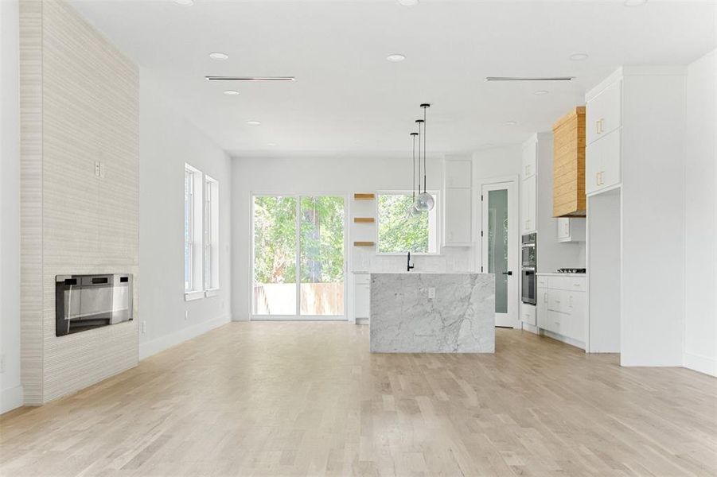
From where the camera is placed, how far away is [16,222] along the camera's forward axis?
157 inches

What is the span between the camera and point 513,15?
14.9 feet

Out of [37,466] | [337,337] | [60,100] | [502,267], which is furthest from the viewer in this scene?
[502,267]

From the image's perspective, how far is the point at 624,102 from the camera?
19.0 ft

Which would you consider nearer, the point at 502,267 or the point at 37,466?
the point at 37,466

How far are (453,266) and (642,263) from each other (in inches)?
199

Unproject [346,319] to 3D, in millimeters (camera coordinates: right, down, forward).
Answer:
(-205, 1399, 10711)

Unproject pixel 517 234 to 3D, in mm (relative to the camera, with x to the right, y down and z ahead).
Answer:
(2404, -66, 9438)

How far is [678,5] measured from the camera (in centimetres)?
437

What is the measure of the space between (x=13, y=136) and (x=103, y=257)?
1.31 metres

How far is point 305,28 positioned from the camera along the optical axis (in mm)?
4793

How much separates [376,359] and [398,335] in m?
0.56

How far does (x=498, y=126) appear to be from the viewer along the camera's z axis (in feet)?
27.5

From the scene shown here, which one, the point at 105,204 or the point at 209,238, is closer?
the point at 105,204

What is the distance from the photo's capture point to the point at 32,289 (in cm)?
404

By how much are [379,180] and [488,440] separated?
792 centimetres

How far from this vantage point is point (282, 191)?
10859mm

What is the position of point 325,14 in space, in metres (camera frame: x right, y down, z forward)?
(-0.24, -1.62, 4.53)

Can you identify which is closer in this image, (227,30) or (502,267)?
(227,30)

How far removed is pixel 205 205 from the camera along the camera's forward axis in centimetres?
914

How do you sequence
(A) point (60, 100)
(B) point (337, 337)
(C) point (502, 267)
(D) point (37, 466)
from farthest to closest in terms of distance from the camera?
(C) point (502, 267), (B) point (337, 337), (A) point (60, 100), (D) point (37, 466)

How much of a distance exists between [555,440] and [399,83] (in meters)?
4.07

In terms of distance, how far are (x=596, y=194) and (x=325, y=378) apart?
347 cm
